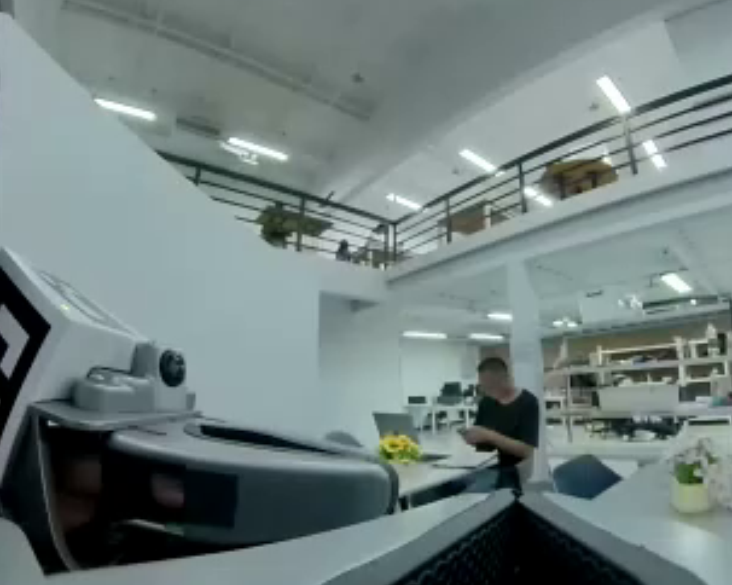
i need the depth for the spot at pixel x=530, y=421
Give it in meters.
1.93 m
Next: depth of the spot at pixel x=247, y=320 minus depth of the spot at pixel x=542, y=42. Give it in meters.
-0.67 m
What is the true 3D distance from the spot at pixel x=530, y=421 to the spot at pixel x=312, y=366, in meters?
1.96 m
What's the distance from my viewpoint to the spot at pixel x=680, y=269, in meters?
3.65 m
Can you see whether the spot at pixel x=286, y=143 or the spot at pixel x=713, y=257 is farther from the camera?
The spot at pixel x=286, y=143
